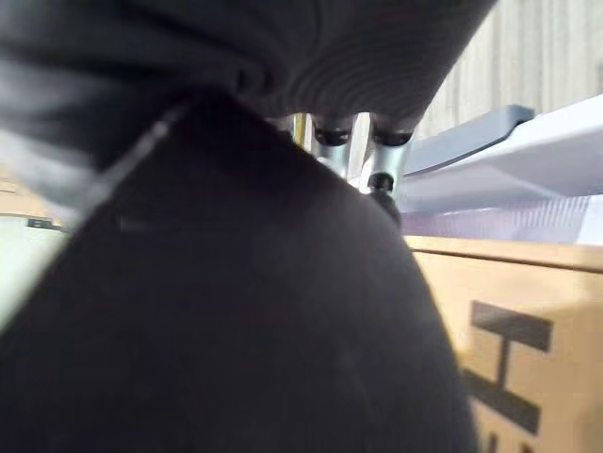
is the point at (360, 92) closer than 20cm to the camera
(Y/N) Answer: Y.
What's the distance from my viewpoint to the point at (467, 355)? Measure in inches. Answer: 5.7in.
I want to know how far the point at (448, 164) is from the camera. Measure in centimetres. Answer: 21.1cm.
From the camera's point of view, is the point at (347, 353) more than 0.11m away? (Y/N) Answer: N.
